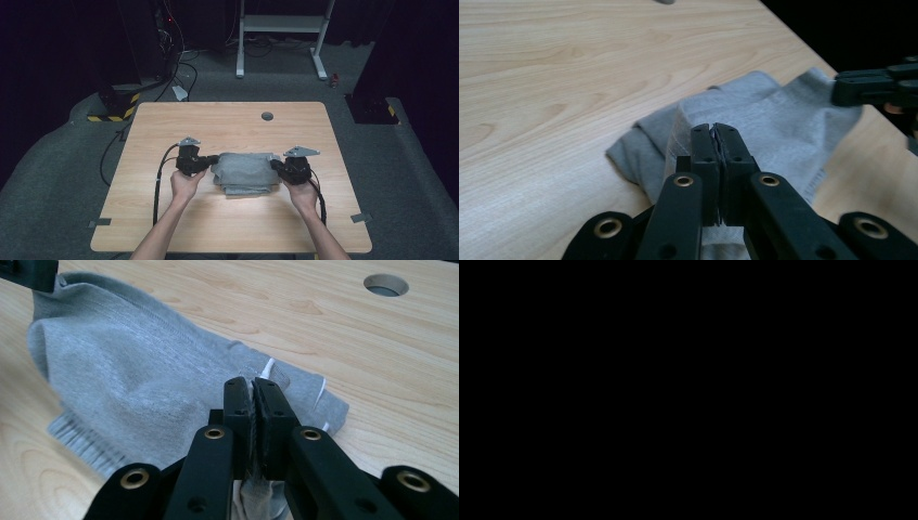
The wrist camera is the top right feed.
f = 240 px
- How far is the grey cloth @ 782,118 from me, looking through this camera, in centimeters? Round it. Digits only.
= 21
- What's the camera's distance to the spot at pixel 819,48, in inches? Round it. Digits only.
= 23
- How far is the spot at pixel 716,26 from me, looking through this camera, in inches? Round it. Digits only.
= 15
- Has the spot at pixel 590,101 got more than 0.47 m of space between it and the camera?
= No
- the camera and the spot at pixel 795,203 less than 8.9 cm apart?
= Yes
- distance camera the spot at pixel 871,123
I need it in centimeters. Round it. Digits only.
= 38
